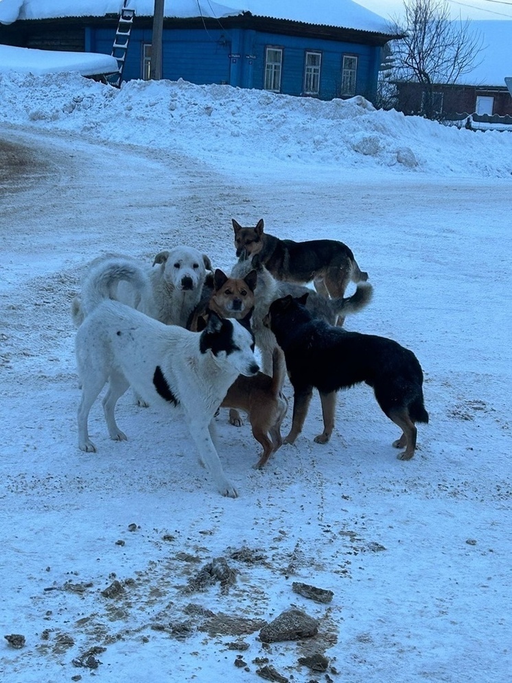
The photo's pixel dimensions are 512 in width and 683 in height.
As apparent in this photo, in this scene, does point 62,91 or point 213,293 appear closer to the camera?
point 213,293

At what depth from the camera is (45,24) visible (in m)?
38.0

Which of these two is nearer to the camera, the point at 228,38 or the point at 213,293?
the point at 213,293

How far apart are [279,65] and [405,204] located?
21798 millimetres

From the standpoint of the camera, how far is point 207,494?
493cm

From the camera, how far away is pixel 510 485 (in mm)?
5203

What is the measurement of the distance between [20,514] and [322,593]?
1.81 meters

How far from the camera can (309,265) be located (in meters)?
8.91

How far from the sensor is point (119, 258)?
20.8 feet

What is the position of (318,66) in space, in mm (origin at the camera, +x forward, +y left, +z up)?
(36438, -2862, 12663)

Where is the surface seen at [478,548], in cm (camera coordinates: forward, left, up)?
(436, -123, -114)

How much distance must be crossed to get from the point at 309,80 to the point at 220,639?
3589cm

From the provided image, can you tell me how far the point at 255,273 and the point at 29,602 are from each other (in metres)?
3.38

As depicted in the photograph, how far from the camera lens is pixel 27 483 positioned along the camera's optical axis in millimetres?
4887

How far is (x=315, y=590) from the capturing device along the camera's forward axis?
3803 millimetres

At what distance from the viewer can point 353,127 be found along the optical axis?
21266 millimetres

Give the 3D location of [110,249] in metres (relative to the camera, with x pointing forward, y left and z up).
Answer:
(11.19, 2.06, 1.31)

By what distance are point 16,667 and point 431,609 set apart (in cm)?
188

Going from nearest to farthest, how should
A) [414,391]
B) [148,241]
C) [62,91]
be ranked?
[414,391] → [148,241] → [62,91]

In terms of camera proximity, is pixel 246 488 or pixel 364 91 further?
pixel 364 91

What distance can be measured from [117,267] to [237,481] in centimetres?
185

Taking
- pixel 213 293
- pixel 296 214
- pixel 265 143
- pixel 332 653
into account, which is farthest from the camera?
pixel 265 143

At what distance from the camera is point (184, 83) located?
24172mm
